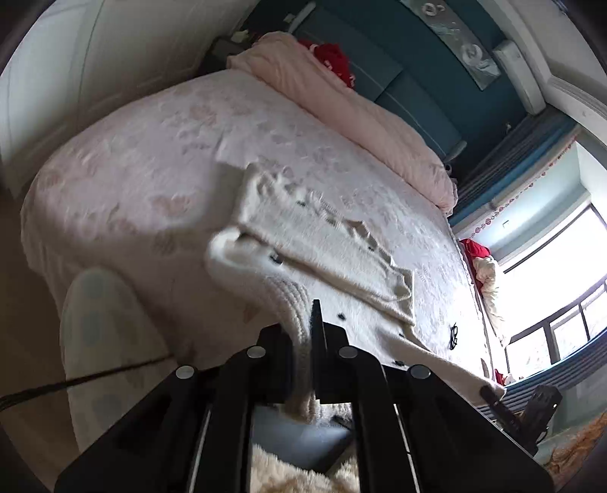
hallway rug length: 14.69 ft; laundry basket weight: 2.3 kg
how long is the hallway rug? the hallway rug is 14.69 ft long.
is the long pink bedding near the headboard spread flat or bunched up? it's bunched up in a long roll near the headboard.
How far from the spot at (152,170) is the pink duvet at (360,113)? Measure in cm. 103.2
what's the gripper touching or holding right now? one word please sweater
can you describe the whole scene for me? it's a bedroom seen at a tilt, with a big bed covered in a pale pink patterned spread and a cream knitted garment partly folded on top. a black gripper reaches in from the bottom of the view. behind the bed there's a dark teal wall and headboard, and a bright window is off to the right.
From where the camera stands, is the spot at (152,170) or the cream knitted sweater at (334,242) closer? spot at (152,170)
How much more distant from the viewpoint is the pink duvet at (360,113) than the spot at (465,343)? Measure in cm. 29.3
